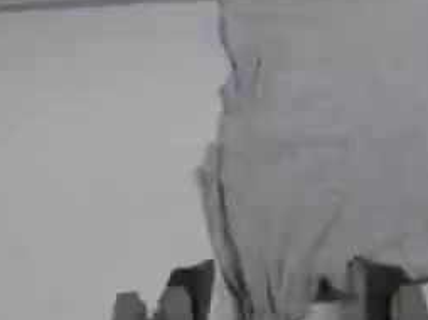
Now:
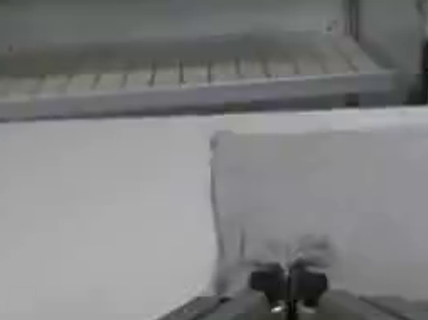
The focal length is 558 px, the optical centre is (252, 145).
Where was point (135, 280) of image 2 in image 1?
[84, 169]
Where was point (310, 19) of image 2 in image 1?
out of view
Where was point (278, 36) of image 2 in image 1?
out of view
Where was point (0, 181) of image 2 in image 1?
out of view
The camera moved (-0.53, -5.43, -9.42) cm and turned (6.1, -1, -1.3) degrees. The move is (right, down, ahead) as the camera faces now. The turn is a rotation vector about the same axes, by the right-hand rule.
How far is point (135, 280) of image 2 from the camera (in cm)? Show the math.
Same point in image 1: (84, 169)
Lens distortion: small
Without the rotation = (84, 169) rotated by (-6.1, 1, 1.3) degrees = (92, 225)
Parallax in y = 225 - 280 = -55 px
Pixels from centre = 225 - 145 = 80 px
Depth = (focal length * move down - pixels from centre * move ahead) / parallax = (558 * (-5.43) - 80 * (-9.42)) / (-55) = (-3029.94 - (-753.6)) / (-55) = -2276.34 / (-55) = 41.4 cm
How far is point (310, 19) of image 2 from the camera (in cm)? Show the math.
Same point in image 1: out of view, so can't triangulate
Depth by eye ~ 140.7 cm
